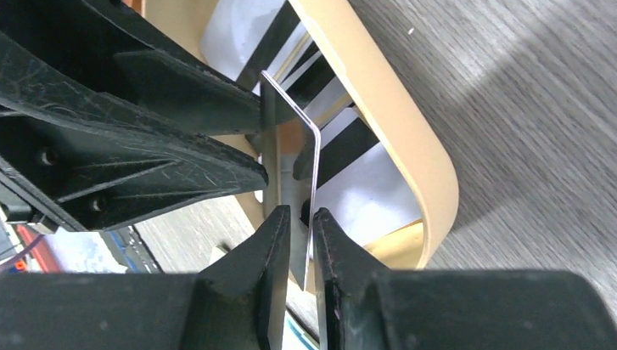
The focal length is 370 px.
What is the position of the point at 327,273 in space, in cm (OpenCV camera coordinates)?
(0.4, 2.2, 8.0)

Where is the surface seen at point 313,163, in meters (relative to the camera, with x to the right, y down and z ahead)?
(0.002, -0.004, 0.130)

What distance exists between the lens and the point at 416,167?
0.431 ft

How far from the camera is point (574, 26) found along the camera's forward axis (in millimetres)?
119

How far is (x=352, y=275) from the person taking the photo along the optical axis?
79 mm

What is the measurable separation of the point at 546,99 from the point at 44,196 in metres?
0.18

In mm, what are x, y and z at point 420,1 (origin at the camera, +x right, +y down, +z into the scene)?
(45, -70, 146)

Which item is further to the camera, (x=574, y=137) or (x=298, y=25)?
(x=298, y=25)

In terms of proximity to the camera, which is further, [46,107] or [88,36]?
[88,36]

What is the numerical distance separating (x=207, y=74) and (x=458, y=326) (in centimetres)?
14.9

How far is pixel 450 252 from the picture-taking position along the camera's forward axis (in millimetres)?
177

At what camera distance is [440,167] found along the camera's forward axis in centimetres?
14.3

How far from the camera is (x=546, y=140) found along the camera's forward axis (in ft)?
0.45

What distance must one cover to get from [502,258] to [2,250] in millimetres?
4014

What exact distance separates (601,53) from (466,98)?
0.145 ft

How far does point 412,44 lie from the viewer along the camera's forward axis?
0.15 metres

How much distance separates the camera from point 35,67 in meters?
0.11

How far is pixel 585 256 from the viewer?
0.461 ft

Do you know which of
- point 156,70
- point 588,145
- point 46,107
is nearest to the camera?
point 46,107

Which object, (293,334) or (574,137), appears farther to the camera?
(293,334)

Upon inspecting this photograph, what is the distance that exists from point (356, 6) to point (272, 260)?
0.411ft

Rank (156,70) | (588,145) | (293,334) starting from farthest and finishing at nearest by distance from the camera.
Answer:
(293,334)
(156,70)
(588,145)

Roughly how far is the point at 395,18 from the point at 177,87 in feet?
0.32
